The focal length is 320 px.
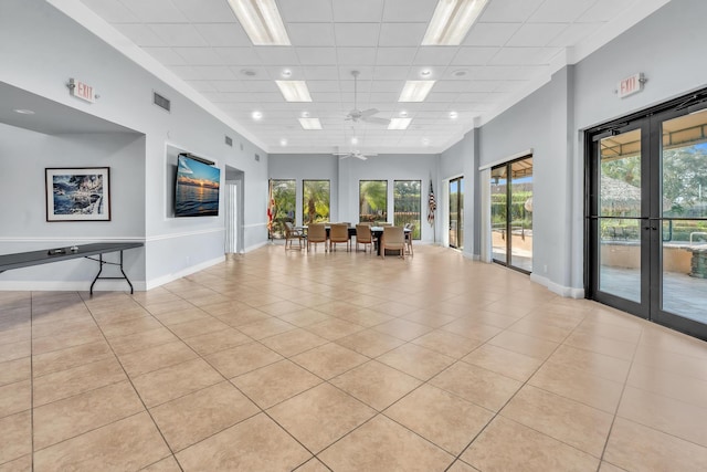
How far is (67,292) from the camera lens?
5055mm

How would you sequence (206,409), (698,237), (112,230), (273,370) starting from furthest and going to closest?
(112,230), (698,237), (273,370), (206,409)

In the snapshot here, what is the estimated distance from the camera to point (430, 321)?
377 centimetres

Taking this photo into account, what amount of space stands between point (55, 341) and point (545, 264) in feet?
22.2

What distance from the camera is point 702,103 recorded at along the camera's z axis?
3.22 m

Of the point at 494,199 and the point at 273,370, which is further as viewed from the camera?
the point at 494,199

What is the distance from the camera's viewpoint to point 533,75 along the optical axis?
5.84 metres

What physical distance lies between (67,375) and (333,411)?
2.11 meters

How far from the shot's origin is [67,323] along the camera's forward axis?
3.66 metres

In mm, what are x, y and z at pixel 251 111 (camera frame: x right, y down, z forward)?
(-2478, -3027, 7852)

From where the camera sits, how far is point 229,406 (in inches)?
81.1

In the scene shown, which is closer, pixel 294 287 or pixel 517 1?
pixel 517 1

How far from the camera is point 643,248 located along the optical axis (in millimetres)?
3893

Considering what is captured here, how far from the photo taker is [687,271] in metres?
3.44

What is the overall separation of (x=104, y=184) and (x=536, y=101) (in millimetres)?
7476

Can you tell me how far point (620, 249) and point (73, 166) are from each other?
8089mm

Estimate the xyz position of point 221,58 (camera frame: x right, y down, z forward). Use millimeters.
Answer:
(-2108, -2841, 5172)

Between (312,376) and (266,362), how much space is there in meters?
0.48

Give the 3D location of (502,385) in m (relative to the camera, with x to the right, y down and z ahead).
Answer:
(1.07, 1.07, 2.33)

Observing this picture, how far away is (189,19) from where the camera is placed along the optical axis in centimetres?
416

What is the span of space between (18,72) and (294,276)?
180 inches

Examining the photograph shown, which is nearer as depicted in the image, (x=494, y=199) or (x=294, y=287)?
(x=294, y=287)

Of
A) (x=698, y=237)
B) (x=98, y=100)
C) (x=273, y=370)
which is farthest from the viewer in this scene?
(x=98, y=100)
